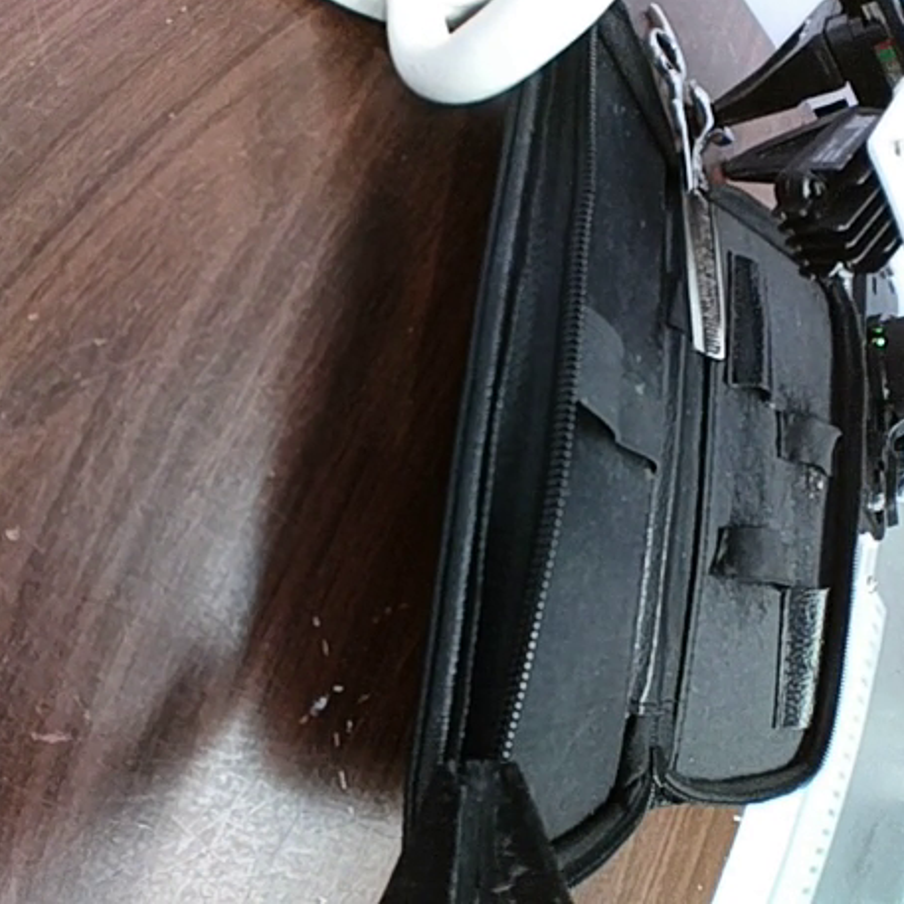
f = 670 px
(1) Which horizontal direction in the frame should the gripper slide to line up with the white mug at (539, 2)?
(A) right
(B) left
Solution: (A) right
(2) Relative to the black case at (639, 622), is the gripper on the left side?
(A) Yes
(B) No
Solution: (A) Yes
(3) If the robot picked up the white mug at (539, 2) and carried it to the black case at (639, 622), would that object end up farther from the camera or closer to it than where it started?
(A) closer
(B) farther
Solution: (B) farther
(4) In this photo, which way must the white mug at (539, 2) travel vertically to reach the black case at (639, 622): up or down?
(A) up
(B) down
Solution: (B) down
